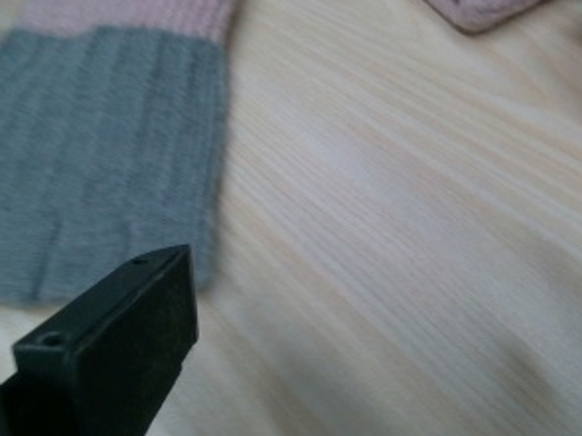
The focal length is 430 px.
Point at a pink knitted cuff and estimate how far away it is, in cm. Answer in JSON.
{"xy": [192, 14], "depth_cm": 17.2}
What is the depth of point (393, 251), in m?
0.13
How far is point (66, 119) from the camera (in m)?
0.15
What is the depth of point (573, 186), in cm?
14.2
